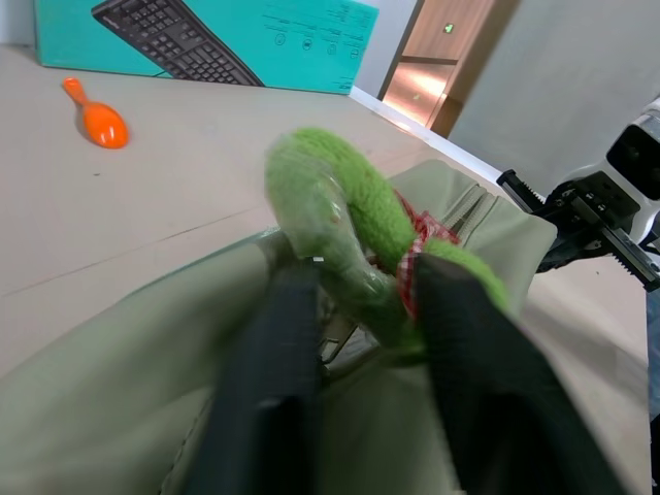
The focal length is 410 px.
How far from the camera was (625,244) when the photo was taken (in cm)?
25.4

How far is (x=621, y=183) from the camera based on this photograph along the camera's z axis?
246mm

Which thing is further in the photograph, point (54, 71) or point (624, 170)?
point (54, 71)

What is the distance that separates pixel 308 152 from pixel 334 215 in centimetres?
1.8

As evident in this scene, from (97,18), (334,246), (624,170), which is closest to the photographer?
(334,246)

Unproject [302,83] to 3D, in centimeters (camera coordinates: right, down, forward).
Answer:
(-5.4, -30.5, 74.5)

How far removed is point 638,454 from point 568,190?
0.230 metres

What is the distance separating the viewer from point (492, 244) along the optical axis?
168 mm

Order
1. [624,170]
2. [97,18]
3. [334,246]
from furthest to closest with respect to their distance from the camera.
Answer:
[97,18] → [624,170] → [334,246]

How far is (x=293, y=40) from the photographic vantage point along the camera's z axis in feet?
2.224

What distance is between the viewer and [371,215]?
0.102 m

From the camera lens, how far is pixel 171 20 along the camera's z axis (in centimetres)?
53.9

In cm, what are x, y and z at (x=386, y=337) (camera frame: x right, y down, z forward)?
(1.4, 2.2, 10.2)

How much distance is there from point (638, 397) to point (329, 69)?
26.89 inches

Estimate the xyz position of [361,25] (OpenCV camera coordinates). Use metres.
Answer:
(0.055, -0.418, 0.752)

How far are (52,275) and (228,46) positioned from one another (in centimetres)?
47.5

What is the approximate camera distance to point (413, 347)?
102 mm

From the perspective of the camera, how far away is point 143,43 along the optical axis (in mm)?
535

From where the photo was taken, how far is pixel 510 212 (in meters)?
0.186

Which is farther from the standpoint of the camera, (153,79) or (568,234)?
(153,79)

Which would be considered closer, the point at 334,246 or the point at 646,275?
the point at 334,246

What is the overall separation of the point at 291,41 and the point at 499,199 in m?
0.603

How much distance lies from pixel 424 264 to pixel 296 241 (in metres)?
0.029
